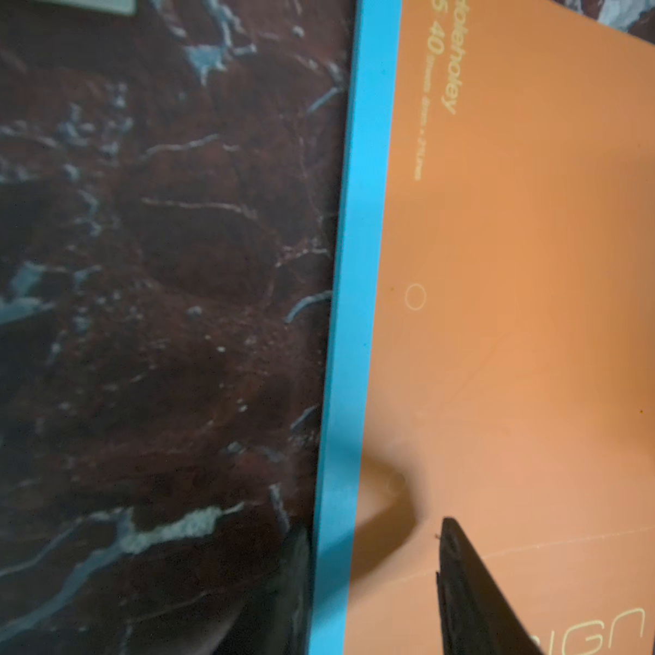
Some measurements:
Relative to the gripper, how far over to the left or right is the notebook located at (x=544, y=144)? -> right by 2.1 inches
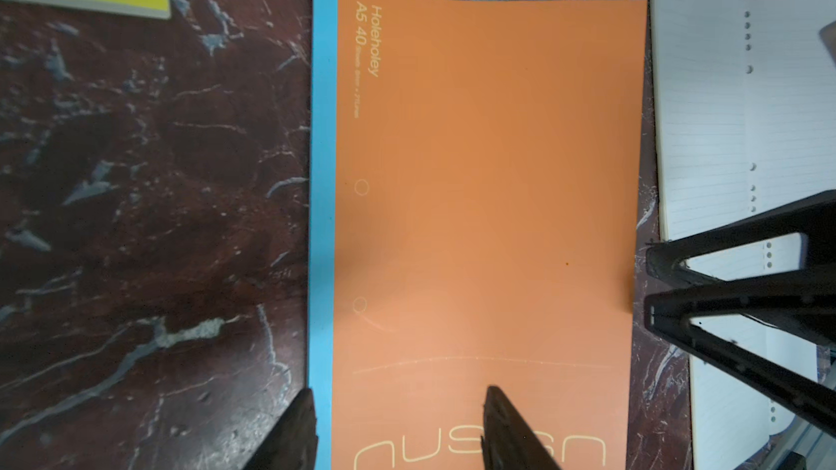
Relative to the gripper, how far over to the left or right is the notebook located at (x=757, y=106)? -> right by 13.8 inches
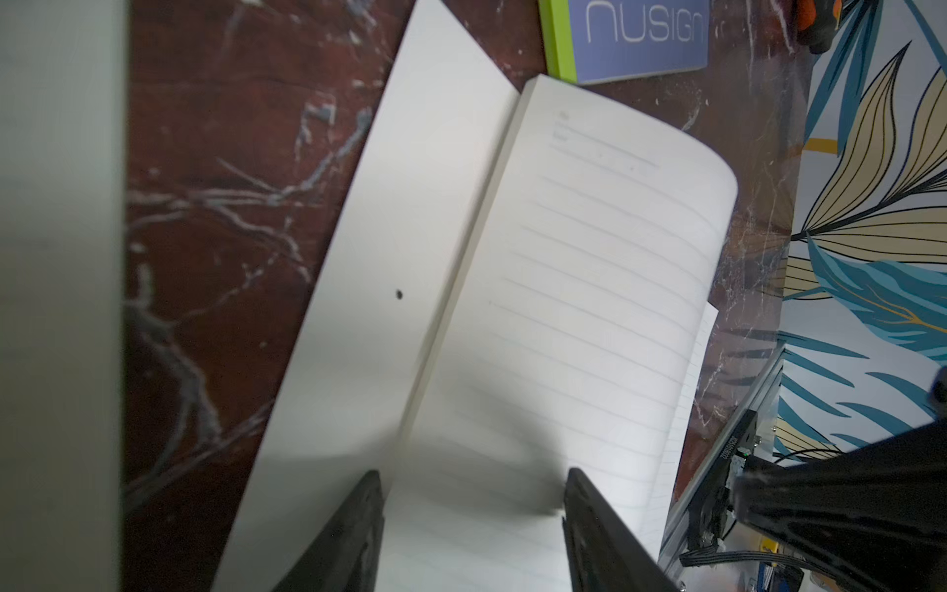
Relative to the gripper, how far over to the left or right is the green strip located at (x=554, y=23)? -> right by 1.1 inches
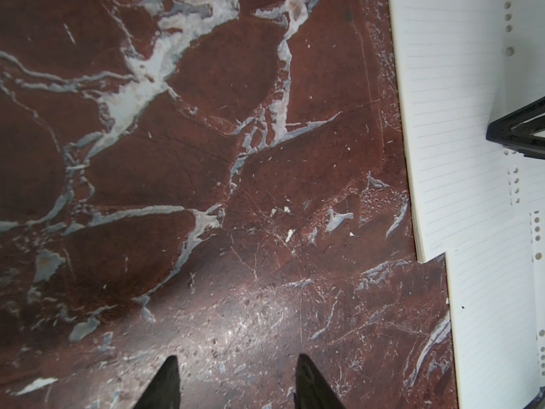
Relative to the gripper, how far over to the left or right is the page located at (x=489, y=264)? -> right by 9.7 inches
